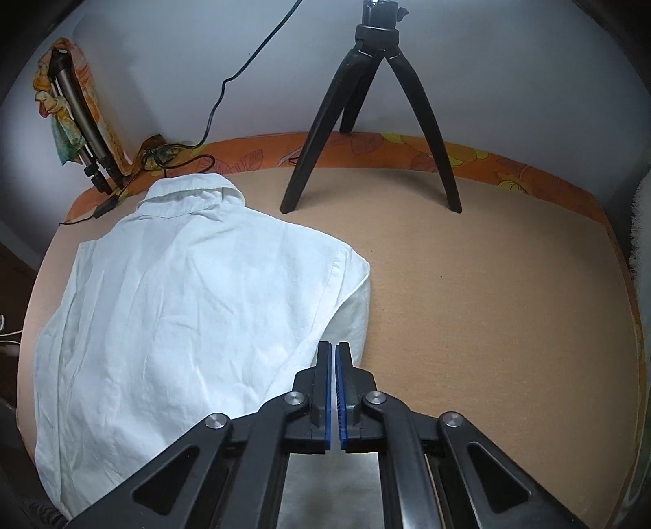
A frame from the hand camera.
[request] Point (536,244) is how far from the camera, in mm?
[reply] 196
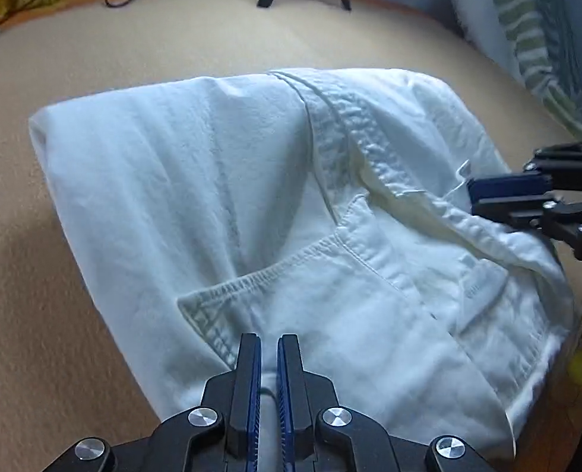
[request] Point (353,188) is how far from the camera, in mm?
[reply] 170
